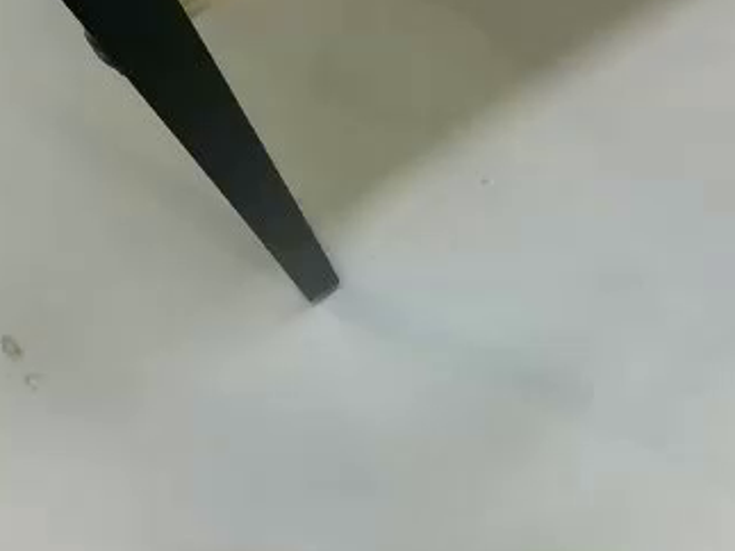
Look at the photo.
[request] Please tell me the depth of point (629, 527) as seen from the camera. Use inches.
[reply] 9.1 in.
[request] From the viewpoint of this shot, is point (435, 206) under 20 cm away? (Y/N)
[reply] N
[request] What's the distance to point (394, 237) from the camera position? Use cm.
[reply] The depth is 25.6 cm.
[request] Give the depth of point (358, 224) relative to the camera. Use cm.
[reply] About 25.7 cm from the camera.
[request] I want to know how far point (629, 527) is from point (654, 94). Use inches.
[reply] Somewhere around 5.6 in.
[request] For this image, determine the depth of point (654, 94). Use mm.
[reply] Maybe 264 mm.
